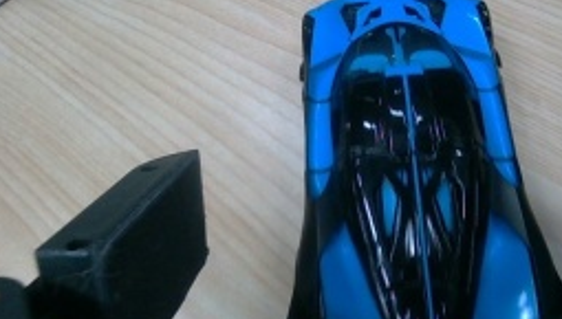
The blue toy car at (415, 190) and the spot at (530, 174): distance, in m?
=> 0.056 m
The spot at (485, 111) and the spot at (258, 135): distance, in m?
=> 0.082 m
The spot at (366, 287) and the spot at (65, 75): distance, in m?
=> 0.163 m
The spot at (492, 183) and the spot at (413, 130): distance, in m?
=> 0.026 m
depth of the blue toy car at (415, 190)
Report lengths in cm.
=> 12.4 cm
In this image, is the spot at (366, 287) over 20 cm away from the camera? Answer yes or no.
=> no
